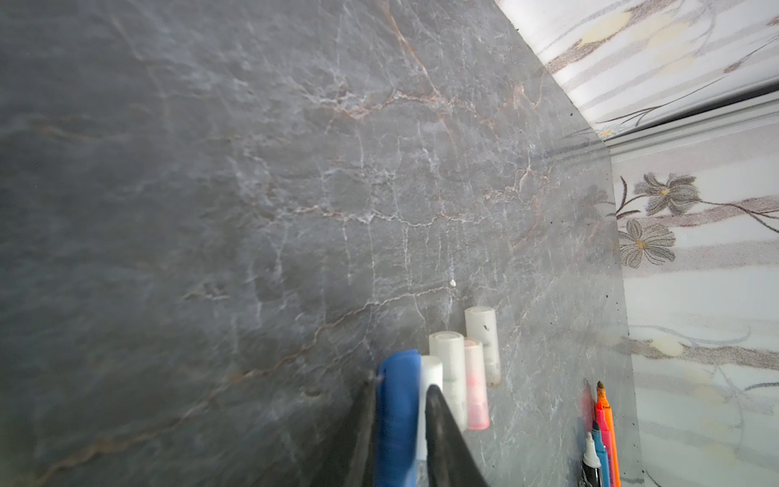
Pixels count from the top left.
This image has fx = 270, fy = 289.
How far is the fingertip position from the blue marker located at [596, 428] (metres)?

It measures 0.322 metres.

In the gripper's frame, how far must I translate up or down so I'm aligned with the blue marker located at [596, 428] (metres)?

It's 0.212 metres down in the gripper's frame.

